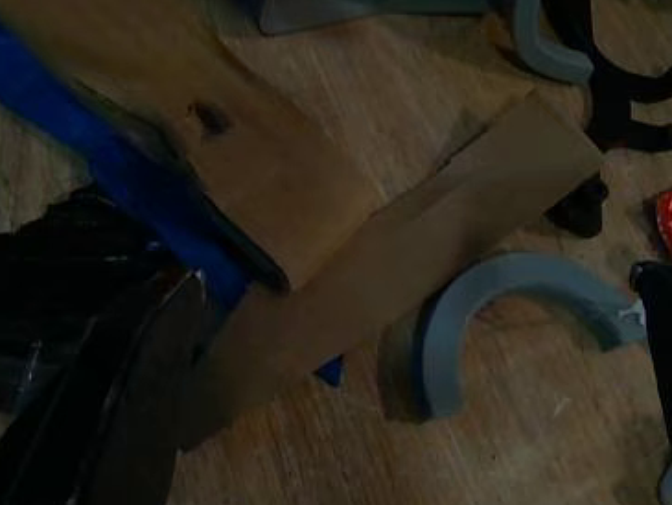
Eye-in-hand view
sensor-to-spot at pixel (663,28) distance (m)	0.247
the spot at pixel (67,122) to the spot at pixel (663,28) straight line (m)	0.195
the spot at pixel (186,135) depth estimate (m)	0.171
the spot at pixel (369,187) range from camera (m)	0.179
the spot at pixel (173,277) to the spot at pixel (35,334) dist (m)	0.072
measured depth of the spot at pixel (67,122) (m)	0.181
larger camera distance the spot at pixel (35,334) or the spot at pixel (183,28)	spot at pixel (183,28)
